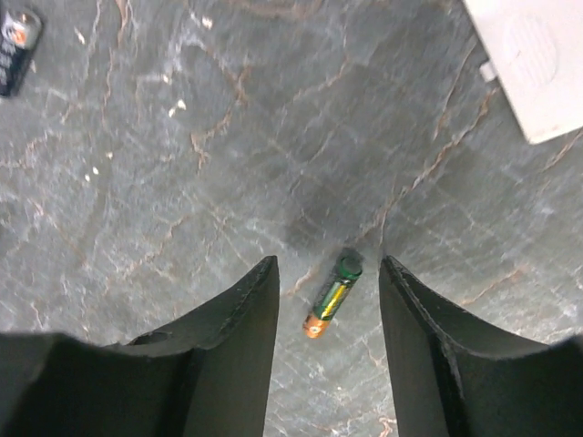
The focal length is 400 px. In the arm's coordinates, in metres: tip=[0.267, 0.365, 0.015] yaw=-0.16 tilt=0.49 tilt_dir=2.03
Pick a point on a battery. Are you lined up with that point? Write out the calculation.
Battery: pixel (21, 29)
Where the gripper would land: (336, 252)
Error right in the image ≈ -0.113 m
Error up in the image ≈ 0.080 m
Image right, in the arm's axes = (cos(yaw), sin(yaw)) = (cos(-0.16), sin(-0.16)) = (0.987, -0.159)
Image up, in the arm's axes = (-sin(yaw), cos(yaw)) = (0.159, 0.987)
Move = error right * image right + error up * image up = -0.113 * (0.987, -0.159) + 0.080 * (0.159, 0.987) = (-0.099, 0.097) m
New position = tip + move = (0.267, 0.365) + (-0.099, 0.097) = (0.168, 0.462) m
Length of the move = sqrt((-0.099)^2 + 0.097^2) = 0.139 m
Lined up (within 0.02 m)? 0.139 >= 0.02, so no
